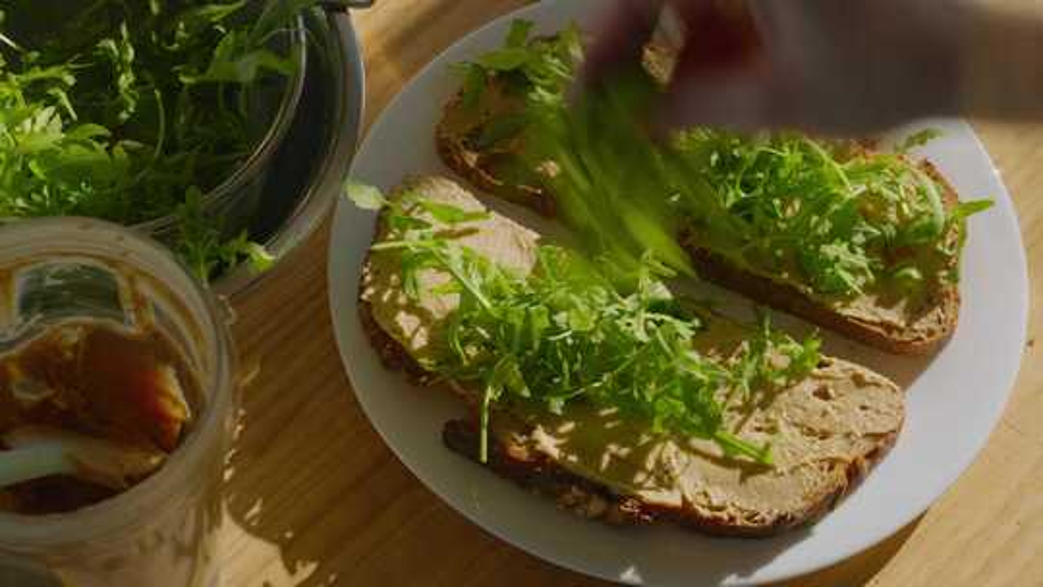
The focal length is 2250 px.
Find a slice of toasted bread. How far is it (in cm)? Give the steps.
Position in the image: (622, 448)
Endpoints: (360, 309), (850, 487)
Span in the image = sqrt((850 - 360)**2 + (487 - 309)**2) = 521 px
Physical span ~ 14.8 cm
Depth = focal length * physical span / span in the image = 2250 * 14.8 / 521 = 63.9 cm
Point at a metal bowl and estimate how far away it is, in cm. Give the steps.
Position in the image: (310, 145)
Endpoints: (232, 296), (344, 6)
Span in the image = sqrt((344 - 232)**2 + (296 - 6)**2) = 311 px
Physical span ~ 9.0 cm
Depth = focal length * physical span / span in the image = 2250 * 9.0 / 311 = 65.1 cm
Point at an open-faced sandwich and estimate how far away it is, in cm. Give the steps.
Position in the image: (611, 375)
Endpoints: (364, 267), (854, 483)
Span in the image = sqrt((854 - 364)**2 + (483 - 267)**2) = 535 px
Physical span ~ 15.2 cm
Depth = focal length * physical span / span in the image = 2250 * 15.2 / 535 = 63.9 cm
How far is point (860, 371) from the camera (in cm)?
65.7
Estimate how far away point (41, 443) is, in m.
0.540
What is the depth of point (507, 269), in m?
0.659
